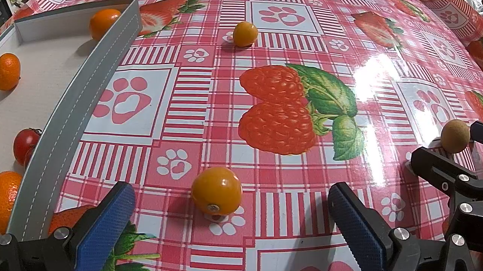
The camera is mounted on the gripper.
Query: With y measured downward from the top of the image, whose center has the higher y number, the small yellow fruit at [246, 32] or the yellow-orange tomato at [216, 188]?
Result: The yellow-orange tomato
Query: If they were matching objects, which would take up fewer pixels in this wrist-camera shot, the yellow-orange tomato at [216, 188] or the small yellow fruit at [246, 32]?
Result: The small yellow fruit
